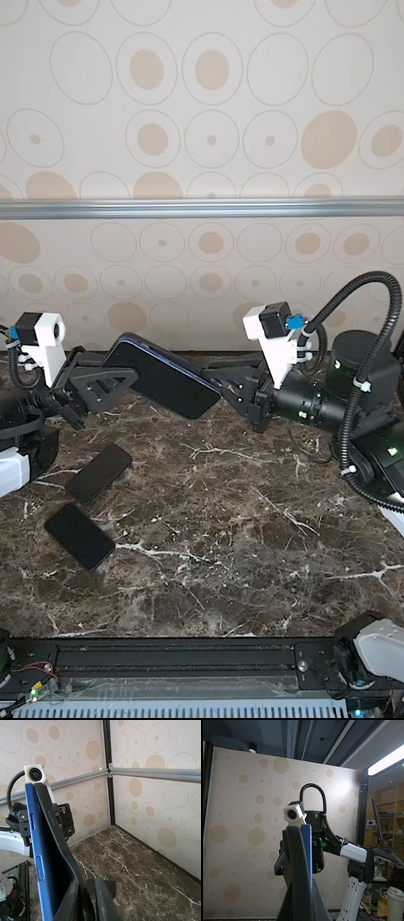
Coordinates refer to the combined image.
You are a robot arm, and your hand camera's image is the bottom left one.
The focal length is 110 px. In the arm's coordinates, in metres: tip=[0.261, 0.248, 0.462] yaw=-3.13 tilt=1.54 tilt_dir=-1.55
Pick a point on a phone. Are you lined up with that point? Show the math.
Phone: at (38, 842)
Going straight down, the gripper lands at: (86, 883)
Error right in the picture ≈ -0.037 m
Error up in the picture ≈ 0.018 m
Picture right, in the arm's axes = (cos(yaw), sin(yaw)) = (cos(-3.13), sin(-3.13)) = (-1.000, -0.012)
Picture up, in the arm's axes = (-sin(yaw), cos(yaw)) = (0.012, -1.000)
Move = error right × picture right + error up × picture up = -0.037 × (-1.000, -0.012) + 0.018 × (0.012, -1.000) = (0.037, -0.018) m
Target = tip + move = (0.261, 0.248) + (0.037, -0.018) = (0.298, 0.230) m
Distance to move = √(0.037² + (-0.018)²) = 0.041 m
Lined up (within 0.02 m)? 0.041 ≥ 0.02, so no
